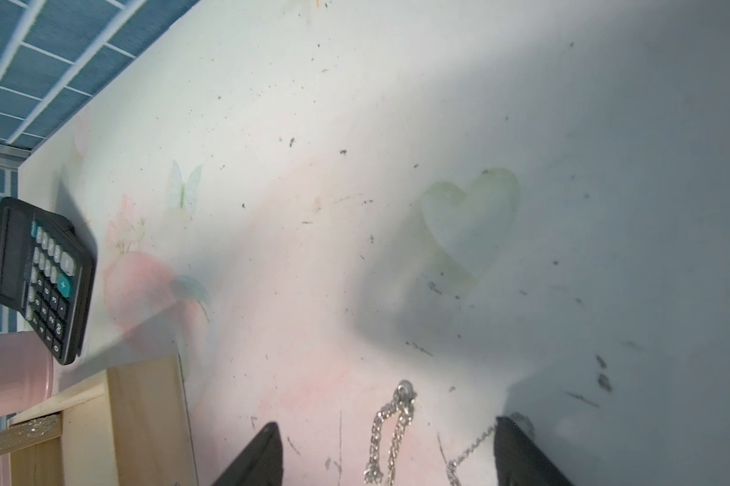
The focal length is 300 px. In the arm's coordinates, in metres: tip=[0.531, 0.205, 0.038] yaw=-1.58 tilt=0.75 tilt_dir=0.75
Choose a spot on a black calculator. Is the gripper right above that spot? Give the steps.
Black calculator: at (41, 280)
Spot straight below the gripper: (413, 408)
Offset right in the picture ~ -0.408 m
Offset up in the picture ~ 0.042 m
Picture right, in the arm's axes = (cos(yaw), sin(yaw)) = (cos(-1.58), sin(-1.58)) = (-0.009, -1.000)
Picture up, in the arm's axes = (-sin(yaw), cos(yaw)) = (1.000, -0.009)
Move = offset right * picture right + offset up * picture up = -0.408 * (-0.009, -1.000) + 0.042 * (1.000, -0.009) = (0.046, 0.408) m
New position = tip + move = (0.531, 0.205) + (0.046, 0.408) = (0.577, 0.613) m
Length of the move = sqrt(0.046**2 + 0.408**2) = 0.411 m
Lined up (within 0.02 m)? 0.411 >= 0.02, so no
